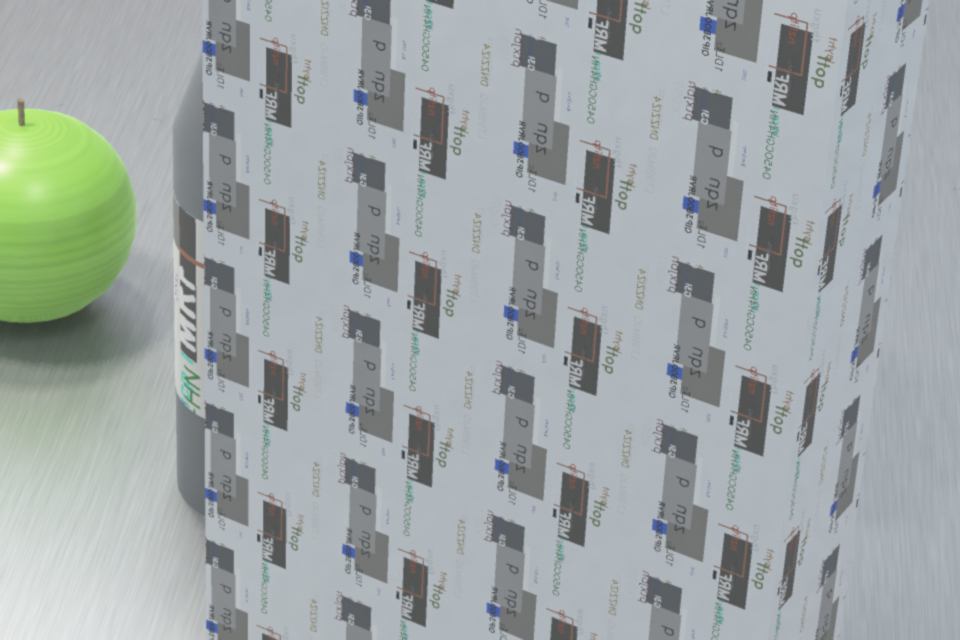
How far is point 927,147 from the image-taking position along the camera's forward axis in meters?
1.22

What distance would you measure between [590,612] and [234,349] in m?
0.13

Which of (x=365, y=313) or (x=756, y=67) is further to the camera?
(x=365, y=313)

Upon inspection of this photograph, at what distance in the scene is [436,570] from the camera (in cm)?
83.3

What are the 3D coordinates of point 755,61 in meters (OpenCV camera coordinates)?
(0.068, -0.064, 0.697)

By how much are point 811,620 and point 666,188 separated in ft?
0.49

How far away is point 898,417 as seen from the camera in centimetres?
103.4

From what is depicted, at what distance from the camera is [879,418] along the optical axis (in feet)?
3.39

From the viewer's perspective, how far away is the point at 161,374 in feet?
3.40

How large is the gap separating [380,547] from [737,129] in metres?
0.20

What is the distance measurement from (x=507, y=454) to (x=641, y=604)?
0.186ft

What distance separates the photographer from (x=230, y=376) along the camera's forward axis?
0.84m

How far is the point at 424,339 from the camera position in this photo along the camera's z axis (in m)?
0.80

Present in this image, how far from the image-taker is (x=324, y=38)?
76.7 centimetres

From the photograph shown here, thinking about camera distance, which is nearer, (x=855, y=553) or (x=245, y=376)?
(x=245, y=376)

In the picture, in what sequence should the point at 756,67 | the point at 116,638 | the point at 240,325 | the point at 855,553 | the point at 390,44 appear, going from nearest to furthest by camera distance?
the point at 756,67 → the point at 390,44 → the point at 240,325 → the point at 116,638 → the point at 855,553

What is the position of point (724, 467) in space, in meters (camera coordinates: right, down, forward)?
(0.066, 0.040, 0.758)

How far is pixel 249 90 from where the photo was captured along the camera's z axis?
79.0 cm

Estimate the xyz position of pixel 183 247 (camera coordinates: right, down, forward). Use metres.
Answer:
(-0.096, -0.024, 0.915)

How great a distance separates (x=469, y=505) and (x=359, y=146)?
0.11 metres

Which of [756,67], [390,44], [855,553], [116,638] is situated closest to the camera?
[756,67]

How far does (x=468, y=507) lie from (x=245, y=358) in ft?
0.27

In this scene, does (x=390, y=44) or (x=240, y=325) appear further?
(x=240, y=325)
